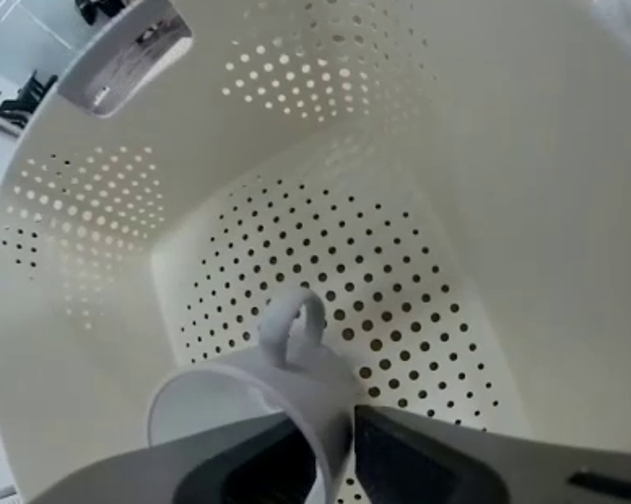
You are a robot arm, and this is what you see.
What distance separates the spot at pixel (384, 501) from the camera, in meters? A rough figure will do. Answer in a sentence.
The distance from the camera to the spot at pixel (384, 501) is 0.06 meters.
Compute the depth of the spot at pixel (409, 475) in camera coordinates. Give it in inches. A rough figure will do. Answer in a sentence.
The depth of the spot at pixel (409, 475) is 2 inches.
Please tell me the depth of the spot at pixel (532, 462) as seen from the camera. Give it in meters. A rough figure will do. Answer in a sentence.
From where the picture was taken, the spot at pixel (532, 462) is about 0.04 meters away.
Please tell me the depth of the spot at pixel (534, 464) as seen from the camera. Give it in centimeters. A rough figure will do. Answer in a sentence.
The z-distance from the camera to the spot at pixel (534, 464) is 4 centimeters.
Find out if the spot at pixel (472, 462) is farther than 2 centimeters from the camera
yes
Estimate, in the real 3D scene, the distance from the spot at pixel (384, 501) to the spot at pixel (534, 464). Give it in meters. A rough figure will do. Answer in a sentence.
From the spot at pixel (384, 501) to the spot at pixel (534, 464) it is 0.06 meters.
